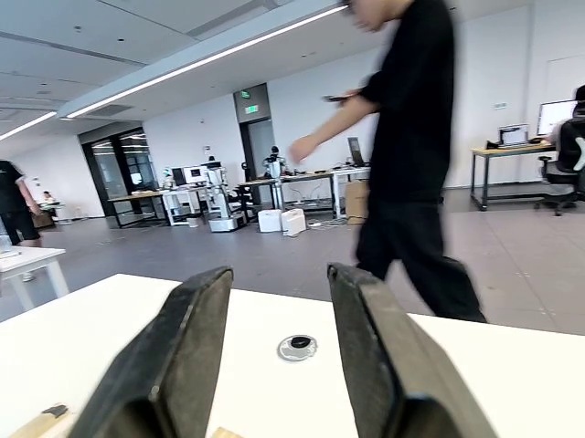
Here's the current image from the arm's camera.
> Estimate depth: the surface at [430, 251].
87.8 centimeters
> Estimate, in the real 3D scene, the distance from the surface at [373, 151] to the surface at [346, 289].
95.7 centimeters
> Tell me how far into the scene the surface at [373, 151] sits, measured from the camera.
93.4 centimeters
> Work out how far the surface at [11, 423] is from the camera's viewpoint.
30.7 centimeters
> What's the depth of the surface at [345, 283] in this frame?
7.8 centimeters
> Please give distance of the surface at [430, 251] from the surface at [32, 319].
104.6 centimeters
> From the camera, how far is the surface at [205, 349]?
7.1 centimeters
> What distance is there between the surface at [345, 283] and the surface at [11, 423]?
45.2 centimeters
